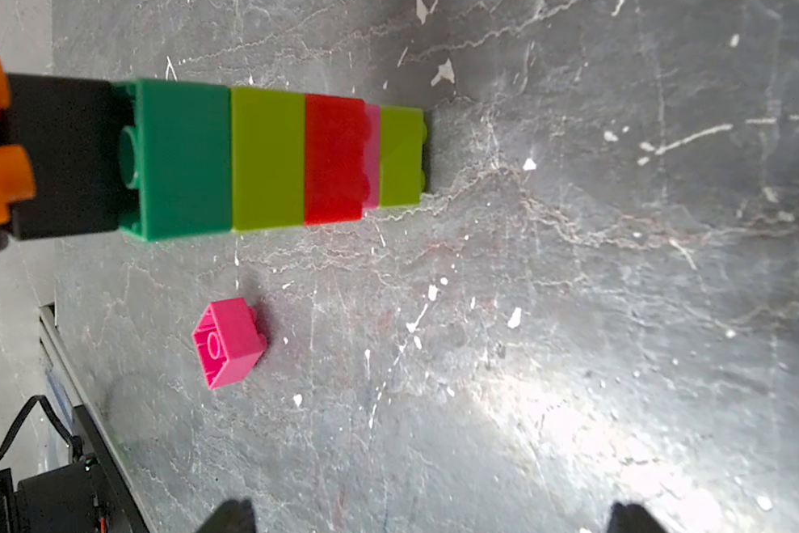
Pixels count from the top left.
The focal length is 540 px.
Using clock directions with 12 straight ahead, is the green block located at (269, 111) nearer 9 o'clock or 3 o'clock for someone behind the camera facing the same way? 9 o'clock
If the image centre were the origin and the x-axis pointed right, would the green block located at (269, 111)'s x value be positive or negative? negative
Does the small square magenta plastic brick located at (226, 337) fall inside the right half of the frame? no
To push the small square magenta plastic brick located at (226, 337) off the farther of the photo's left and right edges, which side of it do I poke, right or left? left
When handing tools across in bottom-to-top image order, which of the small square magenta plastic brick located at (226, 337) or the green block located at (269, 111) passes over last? the green block
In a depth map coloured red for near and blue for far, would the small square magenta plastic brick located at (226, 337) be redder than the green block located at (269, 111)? no
